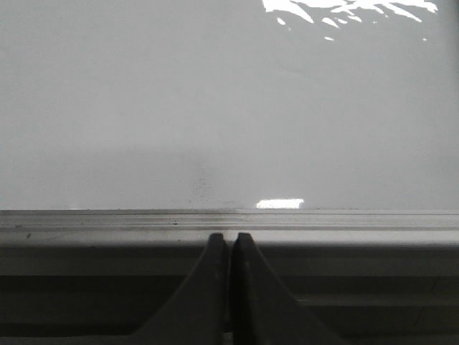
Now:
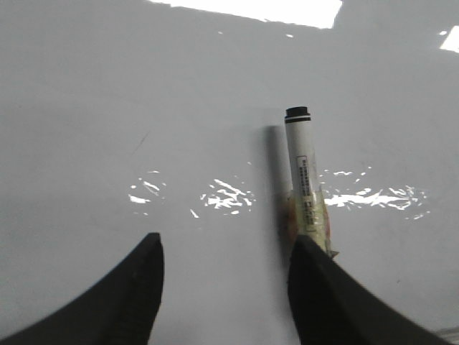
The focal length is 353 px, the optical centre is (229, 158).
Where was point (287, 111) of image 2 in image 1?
out of view
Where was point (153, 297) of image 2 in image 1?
on the gripper
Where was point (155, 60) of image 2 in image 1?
out of view
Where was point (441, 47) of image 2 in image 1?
out of view
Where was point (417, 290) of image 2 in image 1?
out of view
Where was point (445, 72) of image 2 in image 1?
out of view
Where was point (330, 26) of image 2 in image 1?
out of view
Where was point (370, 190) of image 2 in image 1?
out of view
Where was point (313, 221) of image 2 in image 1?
out of view
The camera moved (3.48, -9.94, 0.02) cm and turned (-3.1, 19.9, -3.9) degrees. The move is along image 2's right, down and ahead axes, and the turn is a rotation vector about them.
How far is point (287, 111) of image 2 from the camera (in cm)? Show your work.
Same point in image 1: out of view, so can't triangulate
Depth ≈ 21.6 cm
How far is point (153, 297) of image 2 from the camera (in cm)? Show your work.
Same point in image 1: it moves with the camera, so can't triangulate
Depth ≈ 9.7 cm
